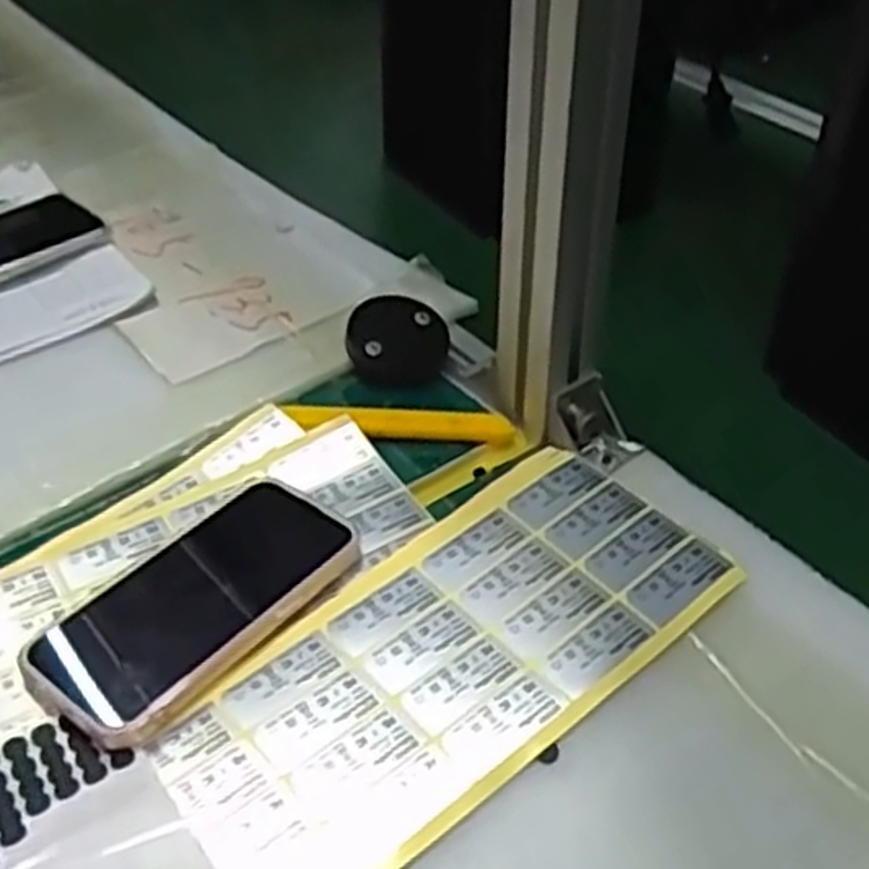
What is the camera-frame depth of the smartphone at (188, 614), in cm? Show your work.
Edge pixels: (56, 717), (312, 500)
True size across the line of sight ~ 15.2 cm
Size in pixels = sqrt((312 - 56)**2 + (717 - 500)**2) = 336 px
Focal length ~ 1080 px
Depth = focal length * true size / size in pixels = 1080 * 15.2 / 336 = 48.9 cm
